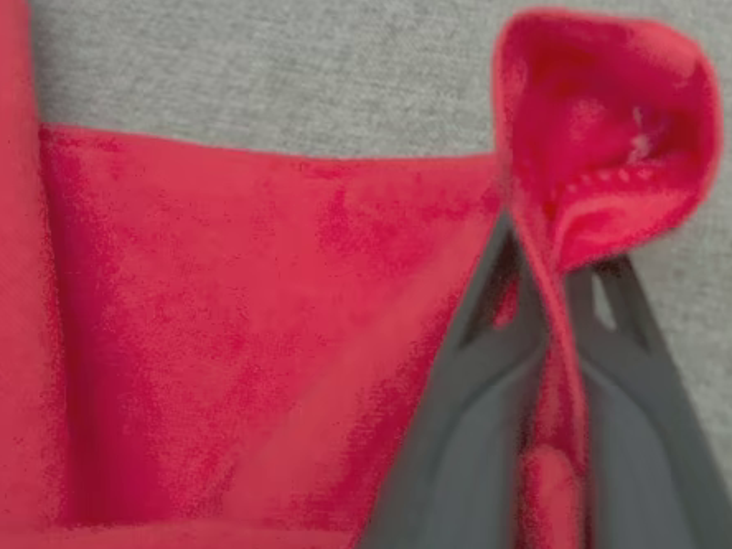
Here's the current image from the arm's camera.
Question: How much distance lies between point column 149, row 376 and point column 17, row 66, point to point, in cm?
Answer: 6.5

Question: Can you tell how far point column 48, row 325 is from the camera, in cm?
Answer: 12.6

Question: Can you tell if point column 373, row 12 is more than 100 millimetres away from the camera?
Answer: yes

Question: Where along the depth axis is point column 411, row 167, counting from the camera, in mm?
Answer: 136

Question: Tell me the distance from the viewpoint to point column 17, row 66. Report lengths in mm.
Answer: 154

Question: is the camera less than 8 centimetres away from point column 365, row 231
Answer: no

